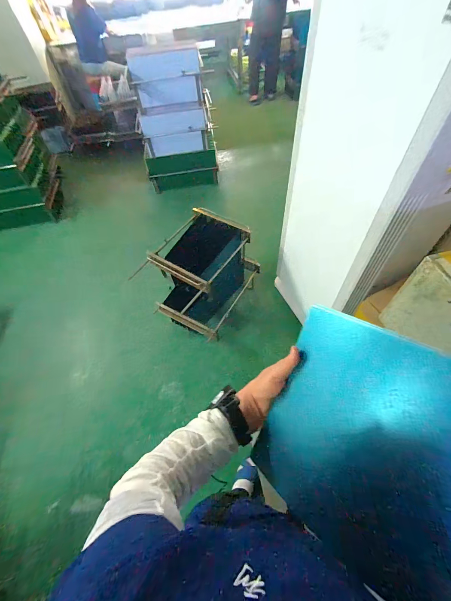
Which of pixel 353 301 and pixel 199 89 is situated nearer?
pixel 353 301

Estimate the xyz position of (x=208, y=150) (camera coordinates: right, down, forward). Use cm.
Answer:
(-15.4, -132.9, 235.0)

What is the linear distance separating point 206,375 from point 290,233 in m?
0.962

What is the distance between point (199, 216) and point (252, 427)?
4.539 feet

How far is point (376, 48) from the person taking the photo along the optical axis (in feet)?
2.415

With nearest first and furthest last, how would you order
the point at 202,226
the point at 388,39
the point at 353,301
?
the point at 388,39
the point at 353,301
the point at 202,226

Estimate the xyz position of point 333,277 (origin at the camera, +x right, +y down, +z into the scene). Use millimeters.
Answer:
(563, -122, 1381)

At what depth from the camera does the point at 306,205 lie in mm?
1270

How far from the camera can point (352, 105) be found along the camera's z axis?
0.880m

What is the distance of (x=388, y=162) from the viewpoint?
895mm

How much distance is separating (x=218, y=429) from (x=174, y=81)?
2442 mm

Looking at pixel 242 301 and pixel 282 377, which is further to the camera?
pixel 242 301

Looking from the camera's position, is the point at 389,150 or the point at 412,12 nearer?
the point at 412,12

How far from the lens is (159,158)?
2.394 meters

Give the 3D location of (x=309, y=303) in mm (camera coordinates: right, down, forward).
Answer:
(498, 17, 1588)

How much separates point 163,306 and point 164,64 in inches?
73.86

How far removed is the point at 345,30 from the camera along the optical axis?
2.494ft

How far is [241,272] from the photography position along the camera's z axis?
170.5 cm

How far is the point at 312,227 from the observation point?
1.337m

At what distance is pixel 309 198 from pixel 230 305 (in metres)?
0.770

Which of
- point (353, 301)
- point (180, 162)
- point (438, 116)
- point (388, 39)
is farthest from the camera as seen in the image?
point (180, 162)

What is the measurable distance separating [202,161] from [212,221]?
117.2 centimetres

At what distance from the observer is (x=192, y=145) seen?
2293 mm
